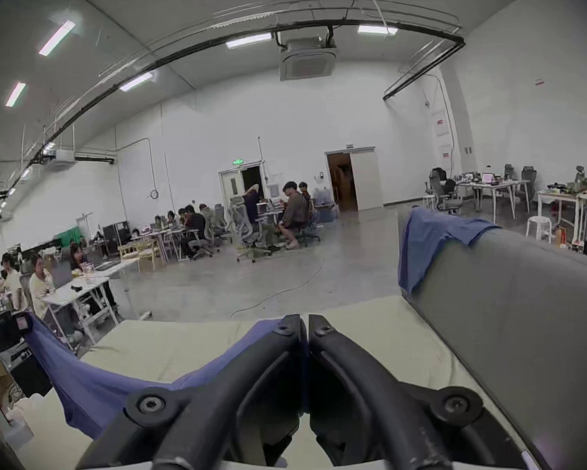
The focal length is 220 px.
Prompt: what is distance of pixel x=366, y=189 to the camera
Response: Looking through the camera, pixel x=366, y=189 is about 6.80 meters away.

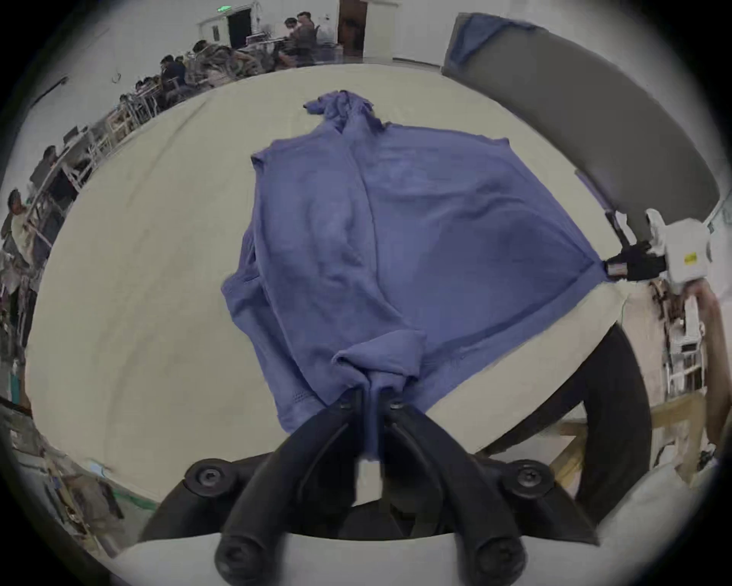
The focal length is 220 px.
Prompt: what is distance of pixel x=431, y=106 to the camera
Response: Looking through the camera, pixel x=431, y=106 is about 0.42 meters away.

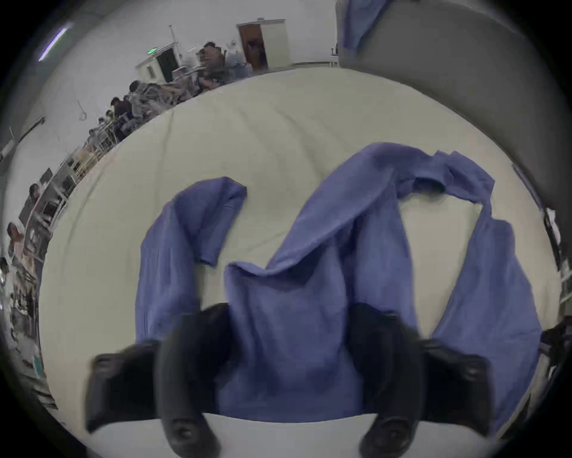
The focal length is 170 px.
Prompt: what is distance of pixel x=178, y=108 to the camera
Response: Looking through the camera, pixel x=178, y=108 is about 0.52 meters away.

